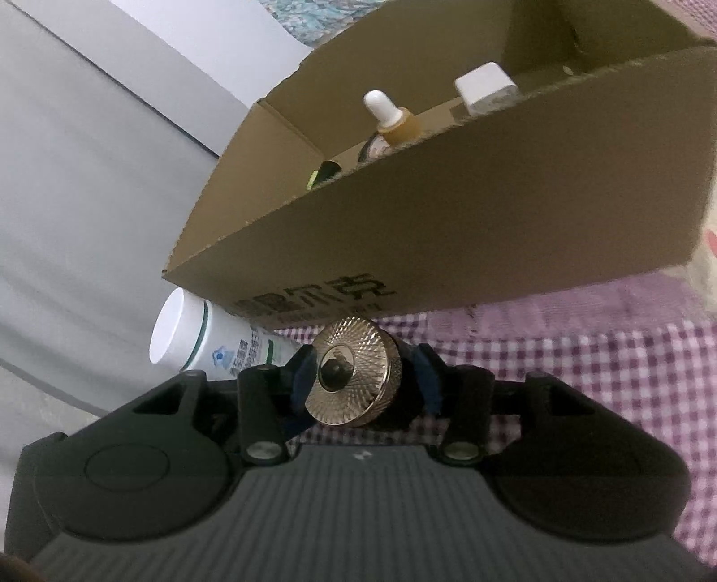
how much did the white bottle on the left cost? i can't tell what it cost from a photo.
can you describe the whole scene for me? a black gripper is around something with a shiny, ridged gold top, in front of an open cardboard box with a few small items inside. a white bottle lies tilted on the left, and there's a purple and white checked cloth underneath. behind on the left is a plain grey surface.
Work out how far the point located at <605, 367> is from the camera's viewpoint. Reply in plain English. About 123 mm.
Estimate the distance from the camera to the cardboard box located at <448, 233>. Reply in plain English. I'd say 125 mm.
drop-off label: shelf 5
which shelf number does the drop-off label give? shelf 5
Say how far point <160, 403> is from the dropper bottle located at <395, 121>. Reply in plain English. I get 154 mm.
From the camera, how far is point <581, 308>? Reply in plain English. Around 145 mm.
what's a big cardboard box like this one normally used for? storing or shipping things
